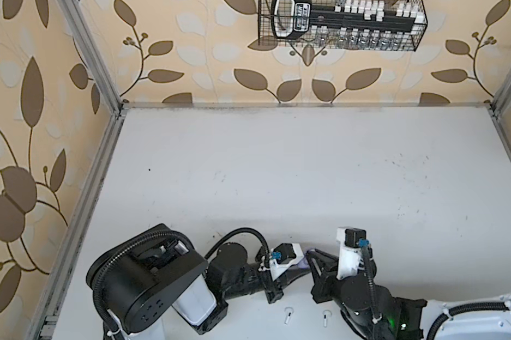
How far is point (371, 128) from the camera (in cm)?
119.3
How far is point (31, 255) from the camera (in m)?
0.87
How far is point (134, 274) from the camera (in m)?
0.50
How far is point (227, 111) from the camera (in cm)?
122.0
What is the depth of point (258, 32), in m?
0.86
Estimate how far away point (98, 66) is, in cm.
113.6
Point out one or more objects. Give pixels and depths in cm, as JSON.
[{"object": "black tool with white pieces", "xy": [294, 13], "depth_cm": 84.7}]
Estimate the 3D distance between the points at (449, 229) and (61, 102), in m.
0.99
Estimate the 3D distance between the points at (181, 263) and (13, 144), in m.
0.52
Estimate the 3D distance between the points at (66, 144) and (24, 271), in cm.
31.2
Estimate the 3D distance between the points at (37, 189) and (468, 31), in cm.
112.6
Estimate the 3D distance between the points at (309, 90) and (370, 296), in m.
0.74
